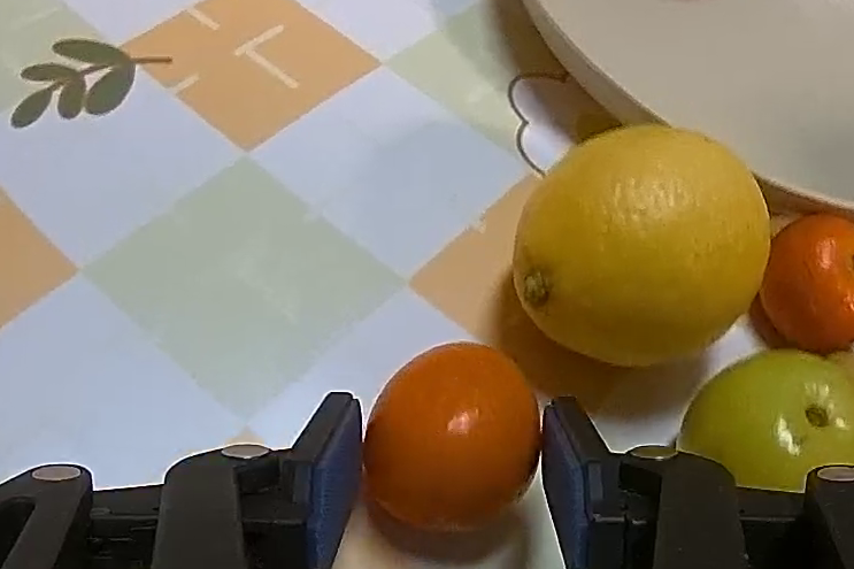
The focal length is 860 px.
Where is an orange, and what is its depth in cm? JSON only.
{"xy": [453, 433], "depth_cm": 14.3}
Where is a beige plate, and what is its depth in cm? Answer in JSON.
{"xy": [836, 81], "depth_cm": 31.2}
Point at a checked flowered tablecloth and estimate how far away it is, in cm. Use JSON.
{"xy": [8, 81], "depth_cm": 21.9}
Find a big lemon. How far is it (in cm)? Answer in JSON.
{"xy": [640, 247], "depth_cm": 17.7}
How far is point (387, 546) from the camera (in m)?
0.173
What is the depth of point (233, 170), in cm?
22.1
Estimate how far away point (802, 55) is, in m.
0.315
